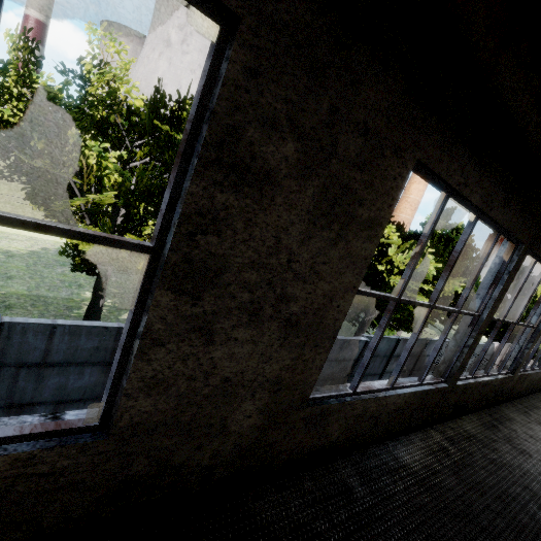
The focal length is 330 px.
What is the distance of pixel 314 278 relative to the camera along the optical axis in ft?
9.14

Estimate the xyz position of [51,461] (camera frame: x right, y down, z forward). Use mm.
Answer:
(-1357, 1179, 1964)

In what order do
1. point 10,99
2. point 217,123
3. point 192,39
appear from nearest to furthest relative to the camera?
1. point 217,123
2. point 10,99
3. point 192,39

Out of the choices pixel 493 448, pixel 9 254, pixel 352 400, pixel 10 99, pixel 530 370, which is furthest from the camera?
pixel 9 254

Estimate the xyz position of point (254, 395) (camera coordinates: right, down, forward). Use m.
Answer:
(-0.15, 1.09, 2.89)

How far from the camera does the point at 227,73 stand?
1740 mm

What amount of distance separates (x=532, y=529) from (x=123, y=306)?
15.9 m

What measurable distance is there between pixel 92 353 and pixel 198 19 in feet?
245

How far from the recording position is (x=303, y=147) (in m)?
2.22

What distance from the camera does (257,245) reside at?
7.52 feet

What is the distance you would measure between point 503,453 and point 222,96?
780 cm

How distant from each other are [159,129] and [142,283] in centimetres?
1144

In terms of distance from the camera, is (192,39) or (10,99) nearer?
(10,99)

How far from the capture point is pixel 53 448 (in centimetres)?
194

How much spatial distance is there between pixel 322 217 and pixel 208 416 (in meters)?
1.83

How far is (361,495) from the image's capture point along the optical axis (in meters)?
3.92

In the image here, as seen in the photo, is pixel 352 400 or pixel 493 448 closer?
pixel 352 400

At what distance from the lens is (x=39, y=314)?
12.7m

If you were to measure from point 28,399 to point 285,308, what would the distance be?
6.53 meters

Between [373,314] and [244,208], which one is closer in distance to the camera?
[244,208]

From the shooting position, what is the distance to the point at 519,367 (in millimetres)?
8737

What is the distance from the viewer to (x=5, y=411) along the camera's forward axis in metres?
6.15

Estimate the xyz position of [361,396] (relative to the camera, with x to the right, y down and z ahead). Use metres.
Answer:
(1.14, 1.58, 4.24)
